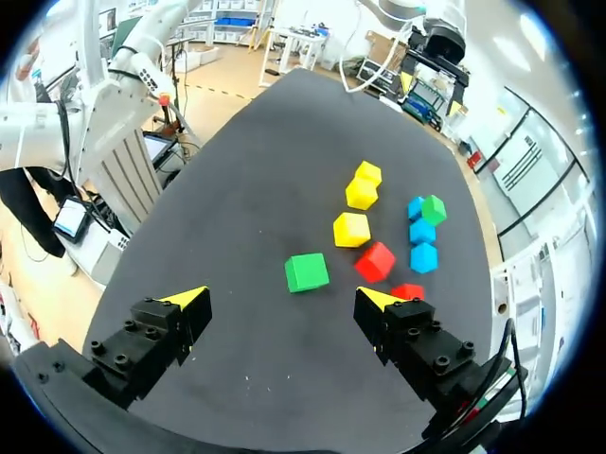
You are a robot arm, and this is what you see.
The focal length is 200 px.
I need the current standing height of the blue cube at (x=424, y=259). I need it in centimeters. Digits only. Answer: 2.9
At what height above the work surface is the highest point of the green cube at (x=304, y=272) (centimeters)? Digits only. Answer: 3.1
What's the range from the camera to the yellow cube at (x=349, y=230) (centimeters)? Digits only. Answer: 20.6
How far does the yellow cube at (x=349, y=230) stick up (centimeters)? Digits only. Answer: 3.0
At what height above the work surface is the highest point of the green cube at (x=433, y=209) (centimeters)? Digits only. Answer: 5.8
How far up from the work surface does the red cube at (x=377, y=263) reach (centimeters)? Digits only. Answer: 3.0
